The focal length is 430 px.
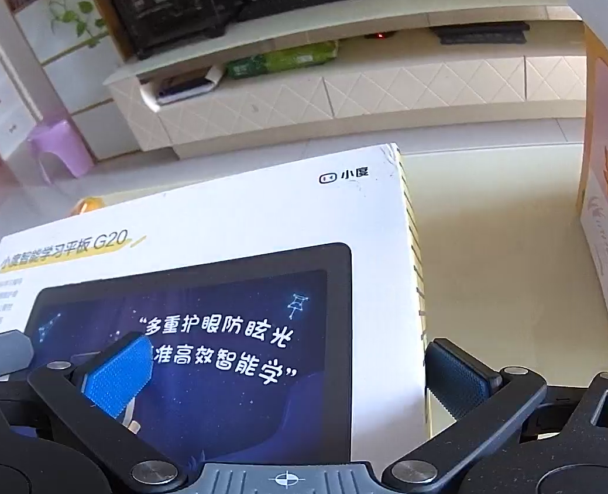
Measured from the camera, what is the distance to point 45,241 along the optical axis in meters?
0.192

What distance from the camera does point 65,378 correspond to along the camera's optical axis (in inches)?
3.25

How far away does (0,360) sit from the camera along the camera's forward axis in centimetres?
14.1

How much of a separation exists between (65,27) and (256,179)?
5.244 feet

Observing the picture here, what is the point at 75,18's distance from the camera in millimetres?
1245

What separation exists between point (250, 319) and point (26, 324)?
11.3 cm

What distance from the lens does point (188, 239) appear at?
15.9 cm

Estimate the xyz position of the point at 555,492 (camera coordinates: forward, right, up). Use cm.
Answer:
(4.8, 3.6, -3.5)

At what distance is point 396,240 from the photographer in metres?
0.132

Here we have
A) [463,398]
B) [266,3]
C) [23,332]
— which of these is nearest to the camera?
[463,398]

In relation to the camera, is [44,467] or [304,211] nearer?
[44,467]

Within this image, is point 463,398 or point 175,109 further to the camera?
point 175,109

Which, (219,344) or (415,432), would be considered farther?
(219,344)

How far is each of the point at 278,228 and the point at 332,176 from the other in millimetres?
27

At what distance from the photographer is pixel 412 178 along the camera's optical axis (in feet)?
1.054

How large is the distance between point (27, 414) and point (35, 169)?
1790mm

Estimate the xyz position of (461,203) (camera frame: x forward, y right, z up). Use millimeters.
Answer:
(296, 111, 31)

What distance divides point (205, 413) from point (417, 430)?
0.061 m

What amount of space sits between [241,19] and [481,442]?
4.230ft

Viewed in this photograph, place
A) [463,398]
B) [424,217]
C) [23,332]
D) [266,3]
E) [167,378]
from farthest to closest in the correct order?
[266,3] → [424,217] → [23,332] → [167,378] → [463,398]

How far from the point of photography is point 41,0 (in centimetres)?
119.0

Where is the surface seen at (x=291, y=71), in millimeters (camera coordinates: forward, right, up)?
(1194, -34, 505)

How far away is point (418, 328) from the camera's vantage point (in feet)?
0.383
